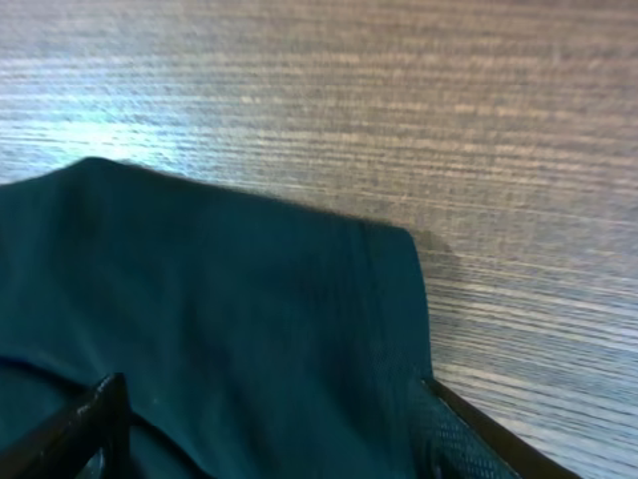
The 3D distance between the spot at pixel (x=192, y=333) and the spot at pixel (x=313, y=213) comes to 6.1cm.
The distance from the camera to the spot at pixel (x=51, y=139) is 17.3cm.
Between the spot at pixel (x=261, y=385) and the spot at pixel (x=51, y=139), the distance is 13.5cm.
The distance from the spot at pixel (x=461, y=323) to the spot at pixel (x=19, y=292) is 16.5cm.
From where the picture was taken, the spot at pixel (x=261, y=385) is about 14.8cm away.
